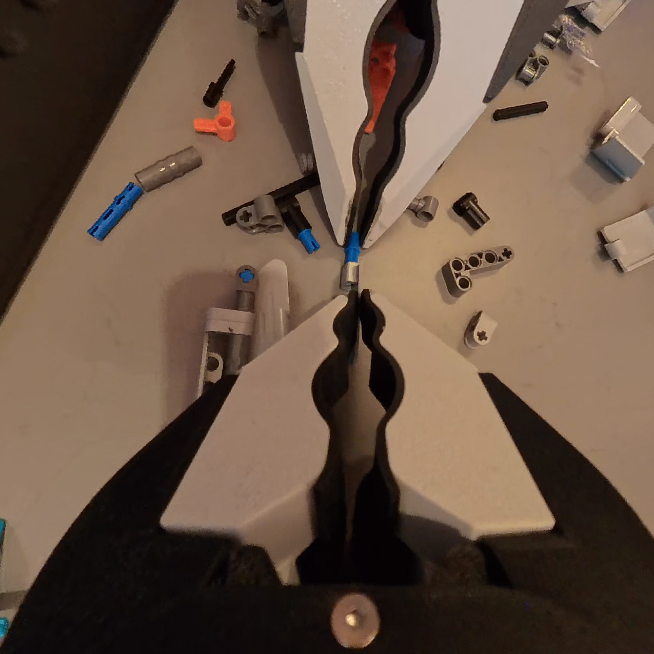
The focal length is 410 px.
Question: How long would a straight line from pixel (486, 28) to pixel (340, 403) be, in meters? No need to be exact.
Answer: Approximately 0.13 m

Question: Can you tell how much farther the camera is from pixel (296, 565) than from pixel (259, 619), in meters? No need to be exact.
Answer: Approximately 0.09 m

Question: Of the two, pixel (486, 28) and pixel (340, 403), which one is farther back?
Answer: Pixel (340, 403)

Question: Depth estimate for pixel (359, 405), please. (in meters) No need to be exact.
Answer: Approximately 0.15 m

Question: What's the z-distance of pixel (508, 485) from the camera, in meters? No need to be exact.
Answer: Approximately 0.07 m

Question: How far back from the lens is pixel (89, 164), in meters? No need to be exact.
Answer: Approximately 0.16 m

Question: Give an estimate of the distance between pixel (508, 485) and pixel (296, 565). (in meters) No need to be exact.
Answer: Approximately 0.10 m

